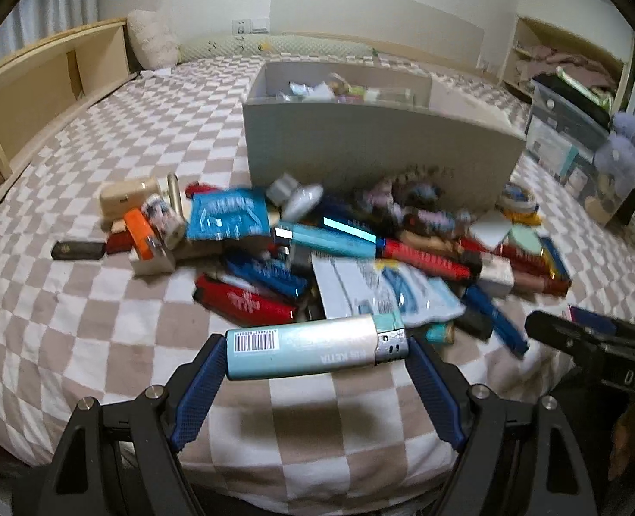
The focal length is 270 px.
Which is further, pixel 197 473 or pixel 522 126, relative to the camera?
pixel 522 126

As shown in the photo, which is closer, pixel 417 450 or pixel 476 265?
pixel 417 450

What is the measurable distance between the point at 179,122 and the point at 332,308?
0.475 metres

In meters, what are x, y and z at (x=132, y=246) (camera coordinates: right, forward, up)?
(-0.160, 0.189, 0.011)

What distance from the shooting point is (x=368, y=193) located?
0.759 feet

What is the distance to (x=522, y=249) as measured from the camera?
9.29 inches

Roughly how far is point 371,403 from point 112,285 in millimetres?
218

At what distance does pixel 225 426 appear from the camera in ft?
0.410

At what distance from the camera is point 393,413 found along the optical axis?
0.458ft

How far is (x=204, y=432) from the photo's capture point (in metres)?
0.120

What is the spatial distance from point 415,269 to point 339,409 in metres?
0.115

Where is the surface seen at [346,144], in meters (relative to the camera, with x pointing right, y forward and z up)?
(0.025, 0.213, 0.098)

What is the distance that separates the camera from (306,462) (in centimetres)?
11.8

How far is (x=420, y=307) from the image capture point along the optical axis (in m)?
0.160

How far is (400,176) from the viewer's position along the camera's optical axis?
0.236m

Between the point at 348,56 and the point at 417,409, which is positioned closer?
the point at 417,409

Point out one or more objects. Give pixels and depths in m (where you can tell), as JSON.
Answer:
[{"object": "grey-white container", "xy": [382, 145], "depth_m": 0.216}, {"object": "plush toy", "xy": [628, 153]}]

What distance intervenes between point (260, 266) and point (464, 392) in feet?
0.516
